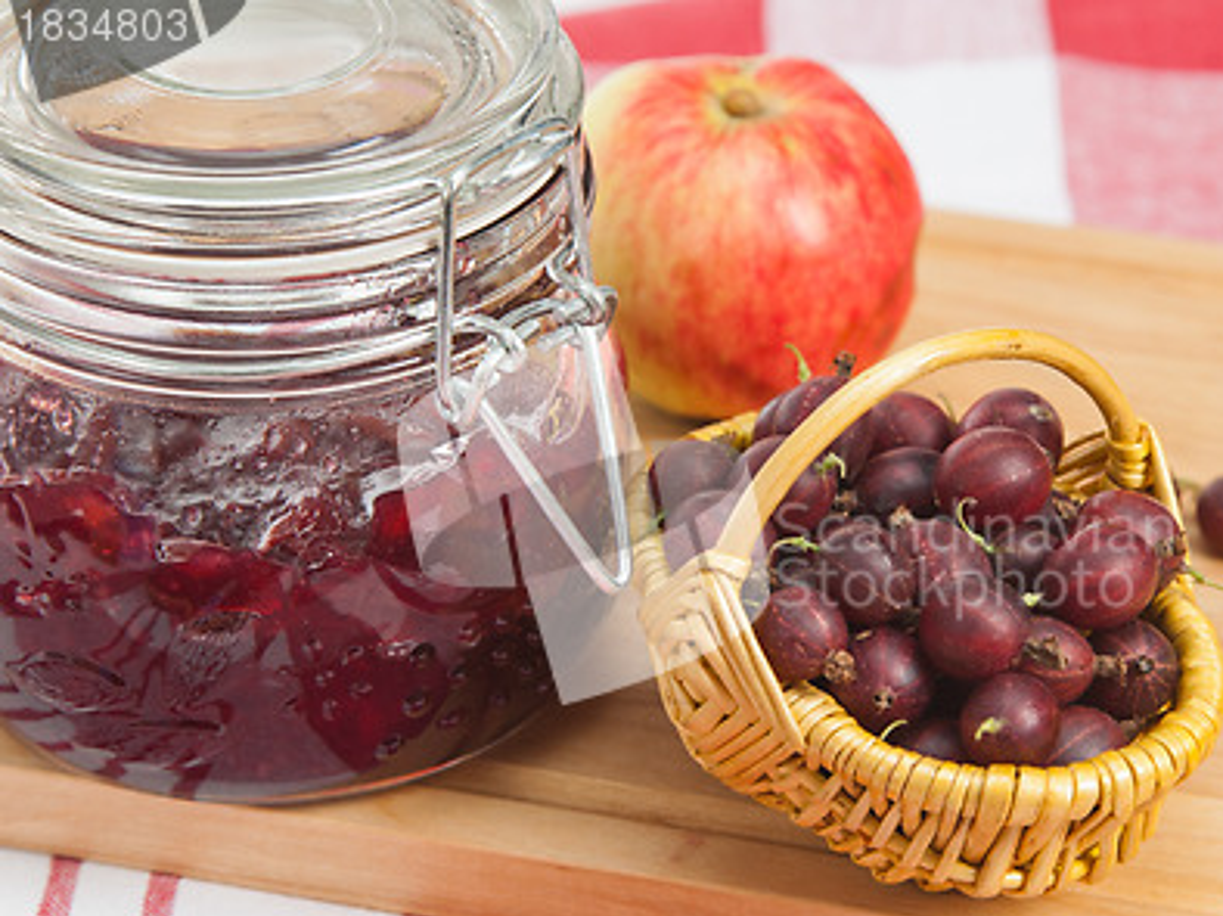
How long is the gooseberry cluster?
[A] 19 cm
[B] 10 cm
B
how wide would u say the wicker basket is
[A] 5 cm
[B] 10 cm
B
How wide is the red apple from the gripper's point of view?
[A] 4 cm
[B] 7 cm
B
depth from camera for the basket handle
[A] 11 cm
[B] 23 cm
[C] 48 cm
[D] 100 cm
C
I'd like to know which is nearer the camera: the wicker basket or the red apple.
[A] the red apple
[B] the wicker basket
B
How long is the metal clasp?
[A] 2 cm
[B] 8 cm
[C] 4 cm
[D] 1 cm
B
